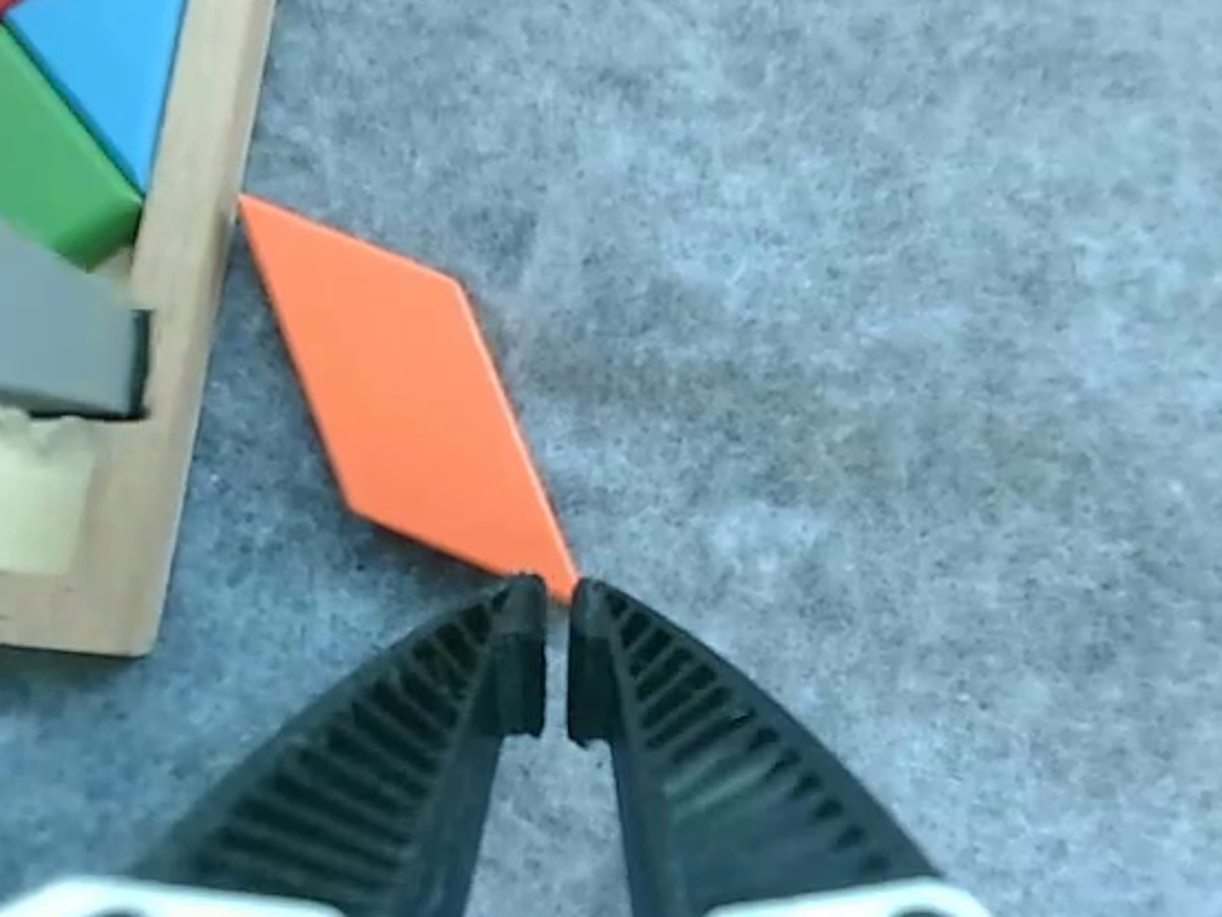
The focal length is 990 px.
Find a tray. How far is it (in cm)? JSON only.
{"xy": [208, 261], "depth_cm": 14.2}
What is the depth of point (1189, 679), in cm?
14.8
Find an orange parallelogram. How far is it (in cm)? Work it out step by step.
Pixel: (407, 383)
Edge pixels: (320, 432), (494, 362)
Size in the image = √((494 − 320)² + (432 − 362)²) = 188 px
Actual size ≈ 2.5 cm
Depth = focal length × actual size ÷ size in the image = 990 × 2.5 ÷ 188 = 13.2 cm
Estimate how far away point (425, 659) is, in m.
0.11
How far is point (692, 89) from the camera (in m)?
0.16
